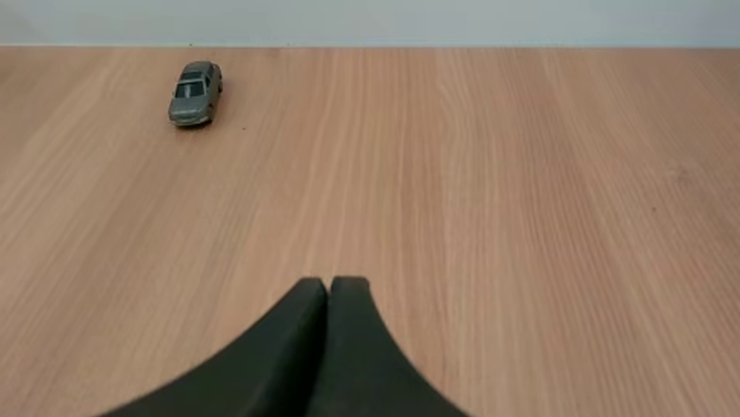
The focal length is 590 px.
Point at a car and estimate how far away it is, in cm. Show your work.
Location: (199, 89)
Edges: (176, 88), (217, 101)
Apparent size = √((217 - 176)² + (101 - 88)²) = 43 px
Actual size ≈ 2.8 cm
Distance = focal length × actual size / apparent size = 590 × 2.8 / 43 = 38.4 cm
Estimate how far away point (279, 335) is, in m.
0.086
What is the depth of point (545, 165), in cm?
35.8
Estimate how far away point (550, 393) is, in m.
0.236
